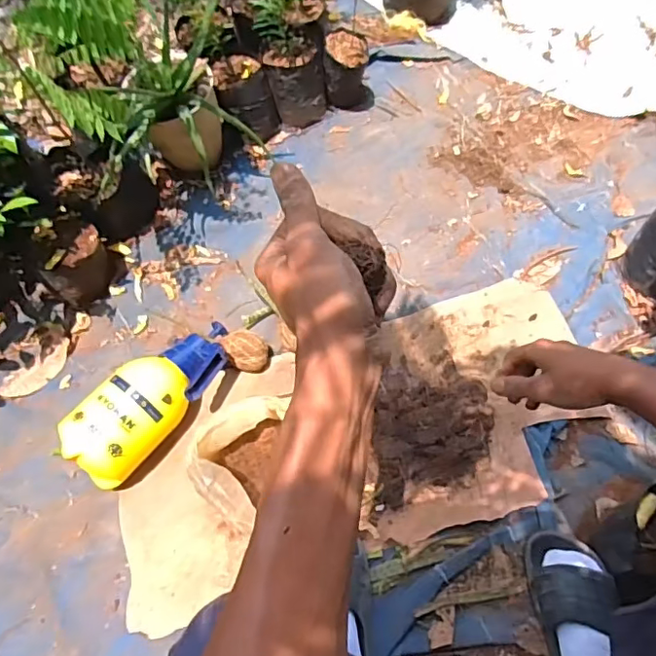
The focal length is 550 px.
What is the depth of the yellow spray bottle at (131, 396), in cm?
89.7
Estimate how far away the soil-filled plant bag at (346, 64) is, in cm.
117.4
